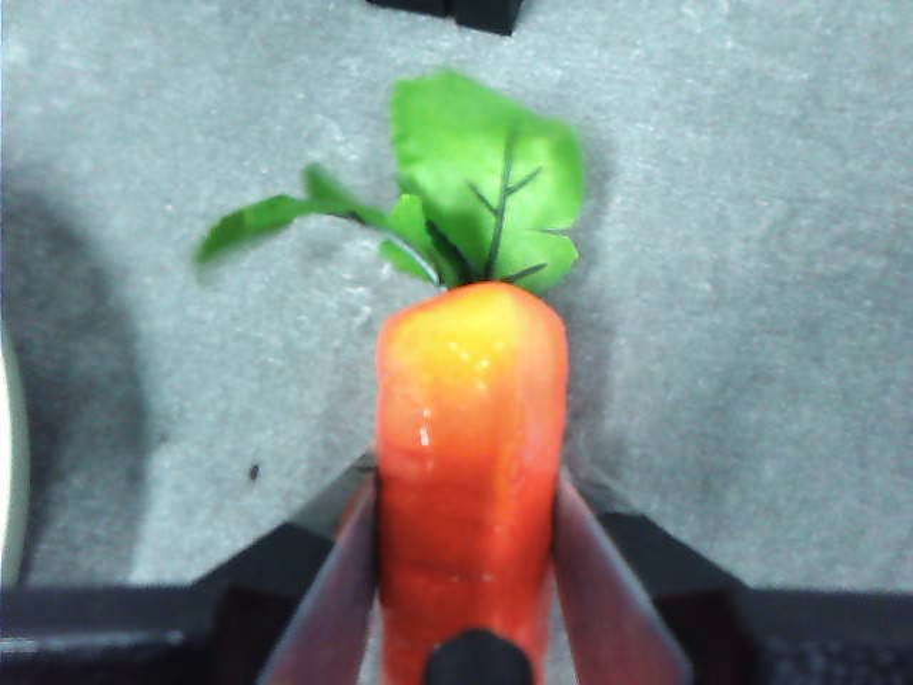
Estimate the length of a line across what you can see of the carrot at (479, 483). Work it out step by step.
Actual span ≈ 3.1 cm
Edges: (381, 483), (555, 483)
Span in the image = 555 − 381 = 174 px
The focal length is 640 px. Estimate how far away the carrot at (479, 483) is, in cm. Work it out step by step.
Distance = focal length × actual span / span in the image = 640 × 3.1 / 174 = 11.4 cm
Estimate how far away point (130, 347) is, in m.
0.158
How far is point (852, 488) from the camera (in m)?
0.135
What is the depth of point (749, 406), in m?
0.141
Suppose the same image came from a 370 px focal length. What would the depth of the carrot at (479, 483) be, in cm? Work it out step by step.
Distance = focal length × actual span / span in the image = 370 × 3.1 / 174 = 6.6 cm
